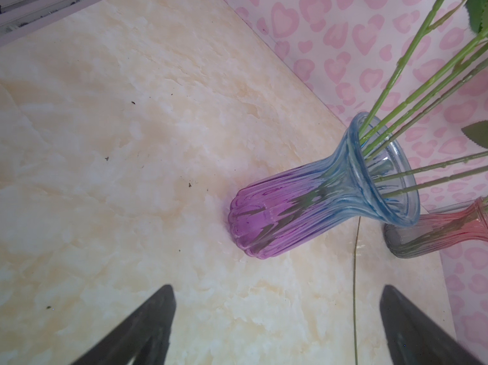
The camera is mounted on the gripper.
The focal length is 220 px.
The vase located at column 295, row 204 lies to the gripper's right.
Looking down the gripper's axis, the fingertips are behind the vase located at column 295, row 204 by thirteen centimetres.
